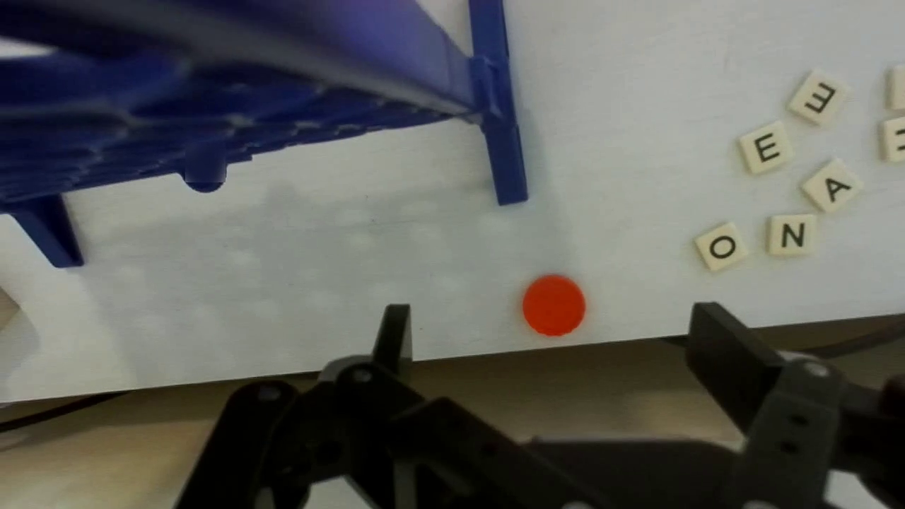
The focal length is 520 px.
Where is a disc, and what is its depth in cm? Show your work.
Location: (555, 305)
Endpoints: (521, 307), (584, 303)
Span in the image = √((584 - 521)² + (307 - 303)²) = 63 px
Physical span ≈ 3.2 cm
Depth = focal length · physical span / span in the image = 520 · 3.2 / 63 = 26.4 cm
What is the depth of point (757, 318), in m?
0.26
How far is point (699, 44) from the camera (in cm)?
23.4
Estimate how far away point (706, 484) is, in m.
0.09
